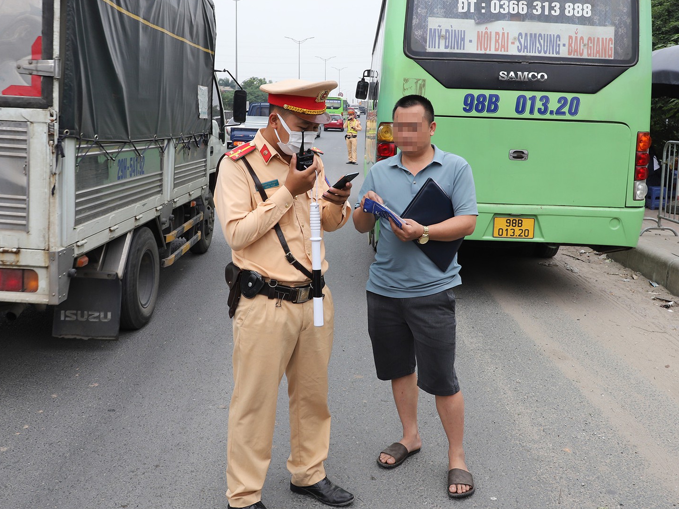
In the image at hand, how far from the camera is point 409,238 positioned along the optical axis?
3318 mm

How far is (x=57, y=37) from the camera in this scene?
14.6ft

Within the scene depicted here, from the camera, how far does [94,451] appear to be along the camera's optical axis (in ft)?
13.0

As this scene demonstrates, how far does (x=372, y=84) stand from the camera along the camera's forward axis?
372 inches

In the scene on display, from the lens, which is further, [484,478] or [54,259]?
[54,259]

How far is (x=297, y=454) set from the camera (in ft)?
11.3

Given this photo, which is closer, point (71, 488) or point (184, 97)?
point (71, 488)

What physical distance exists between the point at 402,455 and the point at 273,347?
1094 millimetres

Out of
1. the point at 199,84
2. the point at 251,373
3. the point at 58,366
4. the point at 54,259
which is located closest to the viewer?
the point at 251,373

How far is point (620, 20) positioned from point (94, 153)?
15.5 ft

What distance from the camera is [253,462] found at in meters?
3.17

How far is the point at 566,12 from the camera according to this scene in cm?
663

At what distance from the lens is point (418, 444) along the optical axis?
12.8 ft

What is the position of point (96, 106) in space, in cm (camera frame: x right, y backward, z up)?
(-162, -506, 99)

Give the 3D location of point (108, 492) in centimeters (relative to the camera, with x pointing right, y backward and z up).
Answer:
(-106, -352, -109)

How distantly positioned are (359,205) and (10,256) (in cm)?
222

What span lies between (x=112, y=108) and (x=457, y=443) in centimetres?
343

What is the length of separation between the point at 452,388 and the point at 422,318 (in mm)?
364

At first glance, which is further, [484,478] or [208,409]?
[208,409]

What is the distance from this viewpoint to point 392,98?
6.76 metres

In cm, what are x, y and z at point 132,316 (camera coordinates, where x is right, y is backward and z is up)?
(-159, -587, -47)

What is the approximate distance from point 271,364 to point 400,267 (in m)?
0.79

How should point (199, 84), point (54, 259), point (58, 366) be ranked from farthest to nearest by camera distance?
1. point (199, 84)
2. point (58, 366)
3. point (54, 259)
